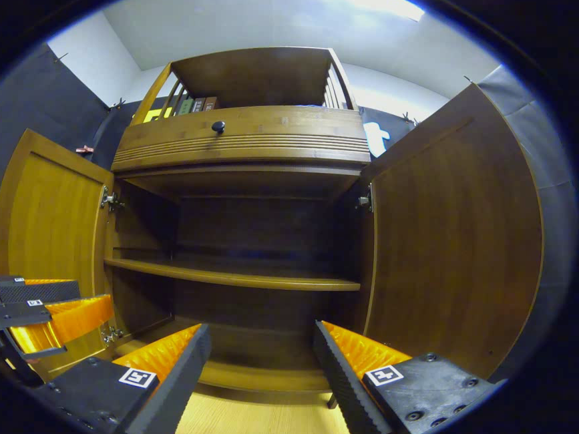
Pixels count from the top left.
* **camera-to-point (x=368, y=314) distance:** 290 millimetres.
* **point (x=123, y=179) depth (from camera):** 388 millimetres.
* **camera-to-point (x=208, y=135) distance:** 370 millimetres.
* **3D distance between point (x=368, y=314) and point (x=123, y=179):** 594 millimetres.
